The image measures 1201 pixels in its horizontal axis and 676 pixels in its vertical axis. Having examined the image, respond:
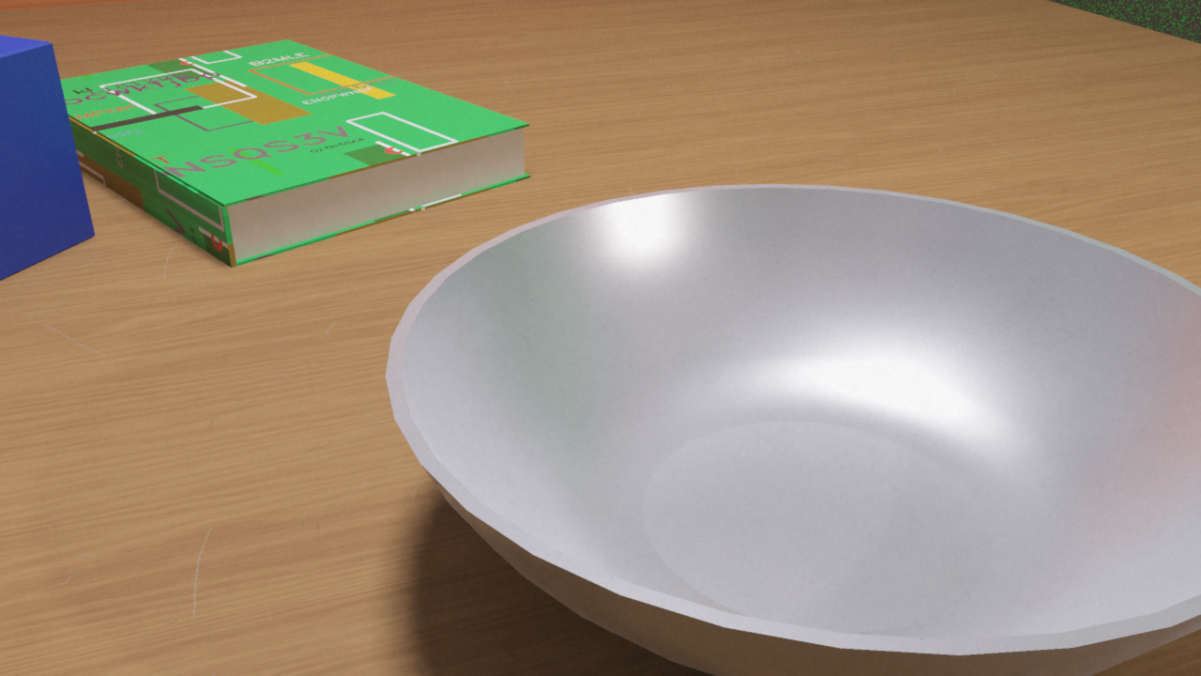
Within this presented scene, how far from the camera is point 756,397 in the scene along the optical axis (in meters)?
0.297

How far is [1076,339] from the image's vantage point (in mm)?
275

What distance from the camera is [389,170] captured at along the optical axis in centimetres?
41.4

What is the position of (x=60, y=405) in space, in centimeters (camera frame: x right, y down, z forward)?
(-14.5, 1.8, 30.3)

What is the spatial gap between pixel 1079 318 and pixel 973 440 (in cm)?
4.0

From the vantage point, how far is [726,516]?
9.97 inches

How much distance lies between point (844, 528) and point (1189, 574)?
0.070 m

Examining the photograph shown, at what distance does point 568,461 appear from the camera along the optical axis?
0.262m

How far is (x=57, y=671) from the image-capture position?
8.52 inches

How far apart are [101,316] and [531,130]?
22.5 cm

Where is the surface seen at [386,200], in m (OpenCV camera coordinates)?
(-0.079, -0.051, 0.417)

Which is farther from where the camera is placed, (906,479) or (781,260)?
(781,260)

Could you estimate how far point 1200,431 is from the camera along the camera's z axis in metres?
0.237

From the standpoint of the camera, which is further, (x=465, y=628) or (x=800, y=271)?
(x=800, y=271)

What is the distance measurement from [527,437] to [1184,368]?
14.7cm

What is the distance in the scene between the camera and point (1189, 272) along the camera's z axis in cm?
38.0

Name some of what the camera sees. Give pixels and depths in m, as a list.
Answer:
- bowl [822, 430]: 0.285 m

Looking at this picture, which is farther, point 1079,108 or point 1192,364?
point 1079,108
